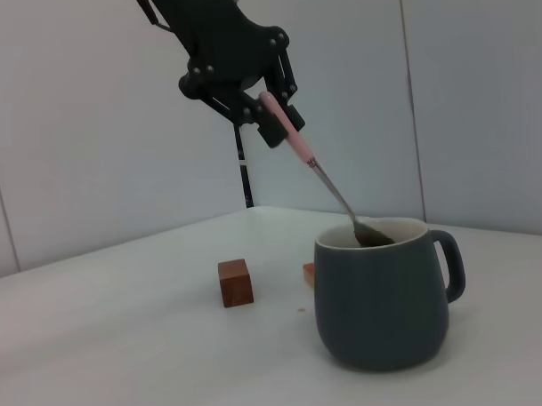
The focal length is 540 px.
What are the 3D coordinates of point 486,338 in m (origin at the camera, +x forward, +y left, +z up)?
(0.386, -0.153, -0.097)

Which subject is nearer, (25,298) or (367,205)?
(25,298)

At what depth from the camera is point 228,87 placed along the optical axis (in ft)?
1.34

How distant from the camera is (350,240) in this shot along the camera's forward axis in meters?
0.41

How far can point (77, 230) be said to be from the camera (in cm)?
87.8

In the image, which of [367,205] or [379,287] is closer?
[379,287]

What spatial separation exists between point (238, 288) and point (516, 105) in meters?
0.36

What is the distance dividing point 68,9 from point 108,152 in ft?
0.74

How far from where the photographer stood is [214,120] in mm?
989

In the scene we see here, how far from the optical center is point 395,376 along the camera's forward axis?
0.35m

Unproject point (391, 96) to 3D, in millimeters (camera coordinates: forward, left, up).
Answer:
(722, -161, 143)

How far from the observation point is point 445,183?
2.249 ft

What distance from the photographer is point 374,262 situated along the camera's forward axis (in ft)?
1.12

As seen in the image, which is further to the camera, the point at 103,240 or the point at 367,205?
the point at 103,240

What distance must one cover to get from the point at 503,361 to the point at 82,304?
17.45 inches

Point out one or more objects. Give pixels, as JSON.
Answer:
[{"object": "spoon", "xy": [327, 182]}]

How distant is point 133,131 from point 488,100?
1.849 feet

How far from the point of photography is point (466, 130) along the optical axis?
64.3 centimetres
